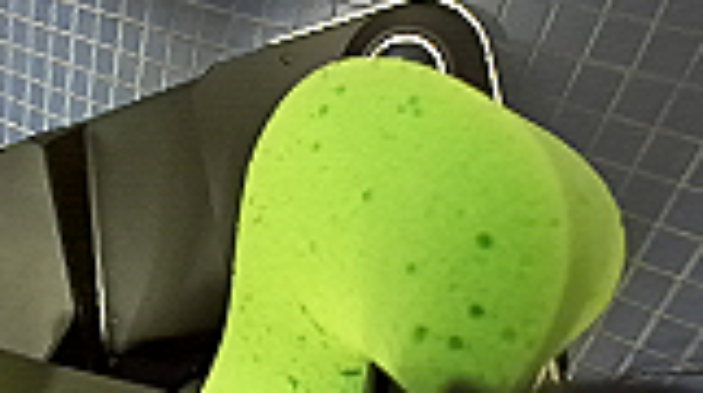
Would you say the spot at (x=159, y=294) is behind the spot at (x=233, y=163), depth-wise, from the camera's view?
yep
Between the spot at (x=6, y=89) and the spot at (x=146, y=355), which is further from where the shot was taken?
The spot at (x=6, y=89) is the farther one.
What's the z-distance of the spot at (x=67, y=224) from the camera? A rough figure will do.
The camera is 39 cm from the spot at (x=67, y=224).
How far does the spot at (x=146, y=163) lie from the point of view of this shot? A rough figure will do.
The depth is 39 cm.
